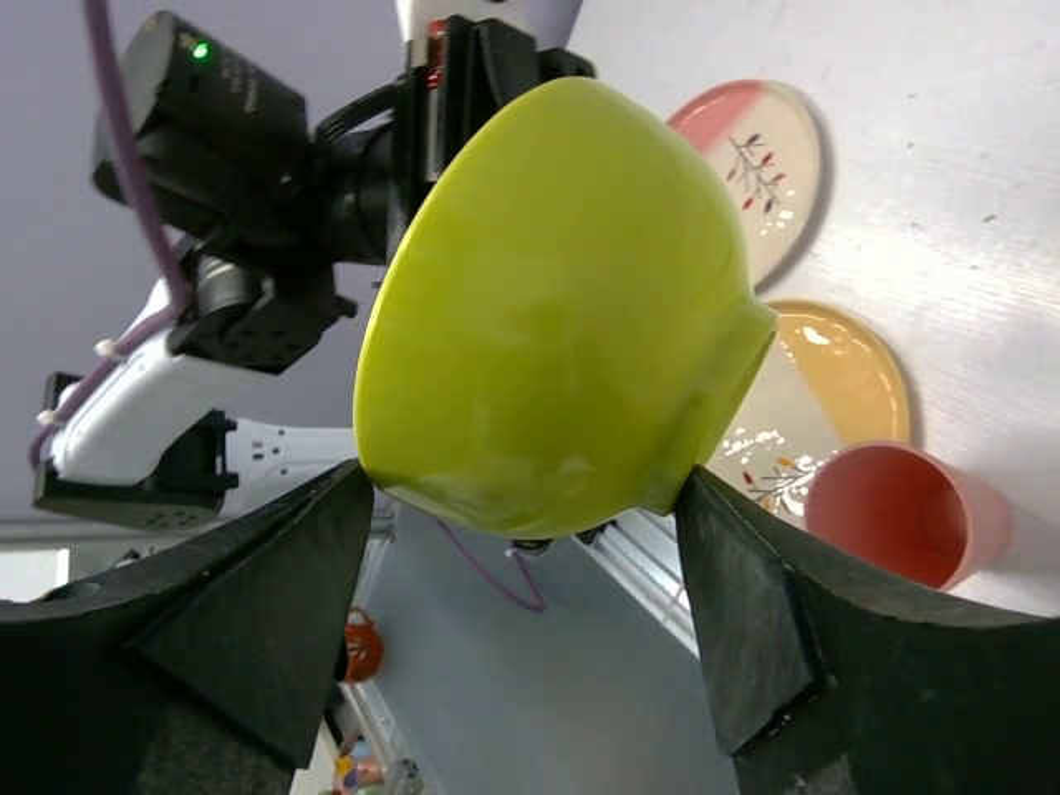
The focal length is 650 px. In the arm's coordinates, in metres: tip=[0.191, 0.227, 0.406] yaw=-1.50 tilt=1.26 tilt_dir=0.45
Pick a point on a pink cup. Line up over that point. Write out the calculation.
Pink cup: at (903, 512)
Spot straight below the gripper: (983, 508)
Gap right in the picture ≈ -0.053 m
Gap up in the picture ≈ 0.000 m
Picture right, in the arm's axes = (cos(yaw), sin(yaw)) = (cos(-1.50), sin(-1.50)) = (0.071, -0.997)
Picture up, in the arm's axes = (-sin(yaw), cos(yaw)) = (0.997, 0.071)
Move = gap right * picture right + gap up * picture up = -0.053 * (0.071, -0.997) + 0.000 * (0.997, 0.071) = (-0.004, 0.053) m
New position = tip + move = (0.191, 0.227) + (-0.004, 0.053) = (0.187, 0.280) m
Length of the move = sqrt((-0.004)^2 + 0.053^2) = 0.053 m
Lined up before the move (within 0.02 m)? 0.053 >= 0.02, so no
